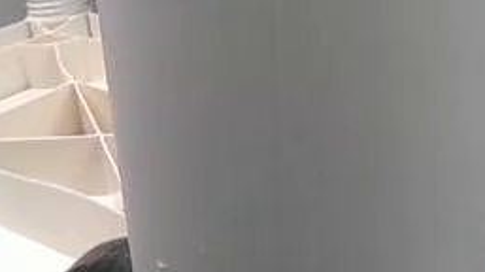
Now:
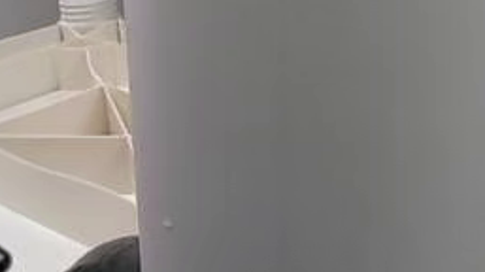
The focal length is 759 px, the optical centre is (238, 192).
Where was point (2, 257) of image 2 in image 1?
out of view
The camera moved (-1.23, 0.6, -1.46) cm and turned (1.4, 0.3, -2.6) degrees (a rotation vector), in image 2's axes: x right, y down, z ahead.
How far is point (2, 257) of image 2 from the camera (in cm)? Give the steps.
In image 1: out of view, so can't triangulate
Depth ≈ 23.5 cm
